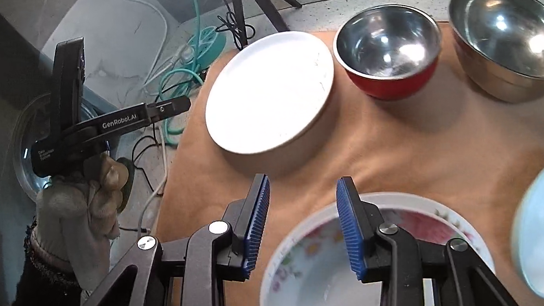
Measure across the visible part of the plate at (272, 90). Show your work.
Real size ~ 17.6 cm
Edges: (219, 146), (320, 40)
Size in the image = sqrt((320 - 219)**2 + (146 - 40)**2) = 146 px
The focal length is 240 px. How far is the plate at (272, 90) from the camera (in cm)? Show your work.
Distance = focal length * real size / size in the image = 240 * 17.6 / 146 = 28.9 cm
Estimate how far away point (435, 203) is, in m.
0.160
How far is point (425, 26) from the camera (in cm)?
21.2
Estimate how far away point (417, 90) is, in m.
0.219
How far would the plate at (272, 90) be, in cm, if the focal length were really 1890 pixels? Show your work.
Distance = focal length * real size / size in the image = 1890 * 17.6 / 146 = 227.8 cm
